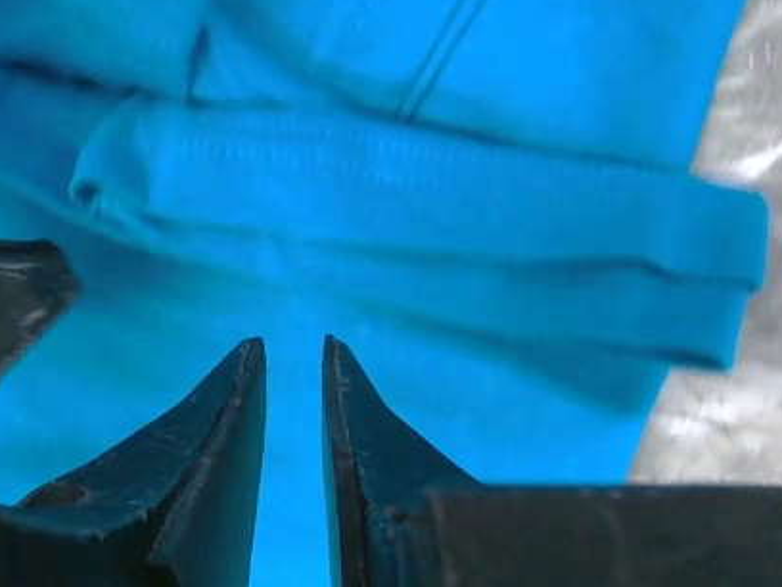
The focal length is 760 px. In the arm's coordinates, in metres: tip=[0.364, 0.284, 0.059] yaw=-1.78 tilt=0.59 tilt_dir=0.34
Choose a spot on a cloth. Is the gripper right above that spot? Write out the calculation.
Cloth: at (361, 75)
Where the gripper would land: (341, 297)
Offset right in the image ≈ 0.003 m
Offset up in the image ≈ 0.051 m
Image right, in the arm's axes = (cos(yaw), sin(yaw)) = (cos(-1.78), sin(-1.78)) = (-0.208, -0.978)
Image up, in the arm's axes = (-sin(yaw), cos(yaw)) = (0.978, -0.208)
Move = offset right * image right + offset up * image up = 0.003 * (-0.208, -0.978) + 0.051 * (0.978, -0.208) = (0.049, -0.014) m
New position = tip + move = (0.364, 0.284) + (0.049, -0.014) = (0.413, 0.270) m
Length of the move = sqrt(0.049^2 + (-0.014)^2) = 0.051 m
Lined up (within 0.02 m)? 0.051 >= 0.02, so no
